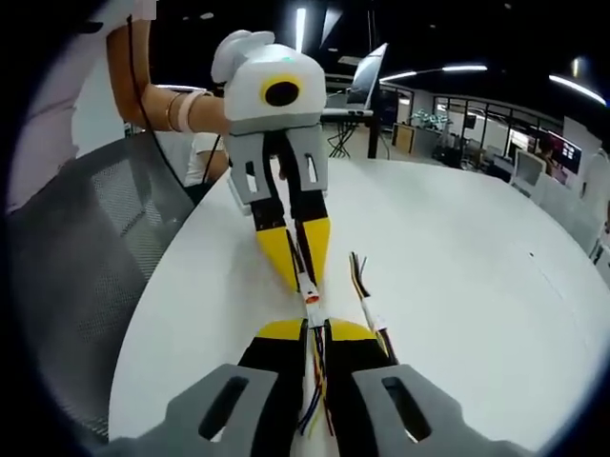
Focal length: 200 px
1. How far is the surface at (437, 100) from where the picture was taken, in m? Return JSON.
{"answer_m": 4.424}
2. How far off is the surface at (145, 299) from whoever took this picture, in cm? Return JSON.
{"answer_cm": 15.3}
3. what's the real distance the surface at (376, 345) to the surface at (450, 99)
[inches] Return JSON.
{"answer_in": 270.7}
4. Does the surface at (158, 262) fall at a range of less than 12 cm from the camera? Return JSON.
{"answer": false}
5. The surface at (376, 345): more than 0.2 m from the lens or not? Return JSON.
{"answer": false}
